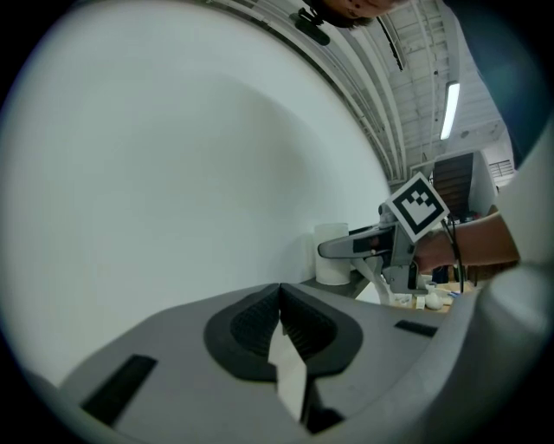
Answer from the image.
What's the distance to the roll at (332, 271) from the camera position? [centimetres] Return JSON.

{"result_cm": 19.9}

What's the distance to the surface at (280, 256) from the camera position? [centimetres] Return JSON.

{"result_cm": 20.4}

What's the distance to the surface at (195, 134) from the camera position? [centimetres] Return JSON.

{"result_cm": 14.3}

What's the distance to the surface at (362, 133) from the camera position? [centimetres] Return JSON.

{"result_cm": 114.8}

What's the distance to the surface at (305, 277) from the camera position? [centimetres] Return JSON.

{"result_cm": 23.2}

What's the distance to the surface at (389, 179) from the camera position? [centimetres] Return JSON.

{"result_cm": 242.3}

